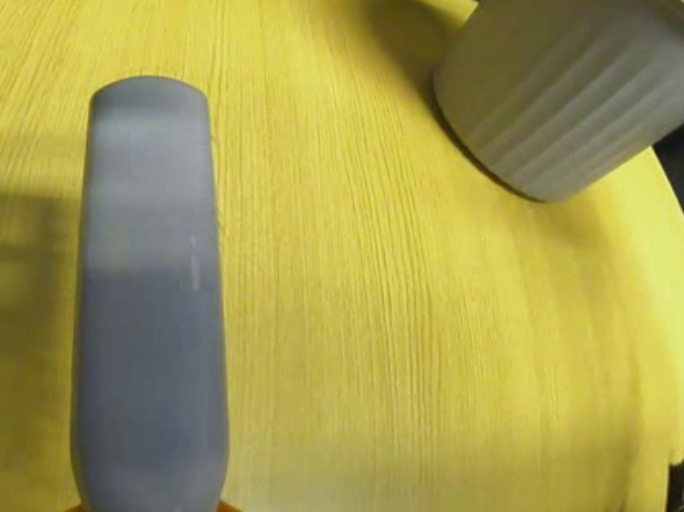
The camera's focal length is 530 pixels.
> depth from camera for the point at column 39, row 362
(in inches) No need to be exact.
8 in
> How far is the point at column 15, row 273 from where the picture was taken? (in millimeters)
211 mm
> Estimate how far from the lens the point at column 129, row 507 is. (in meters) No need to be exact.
0.09 m
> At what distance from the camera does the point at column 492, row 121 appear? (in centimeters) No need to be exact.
39 cm
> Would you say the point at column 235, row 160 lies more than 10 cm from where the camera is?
Yep
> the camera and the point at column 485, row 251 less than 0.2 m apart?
Nope
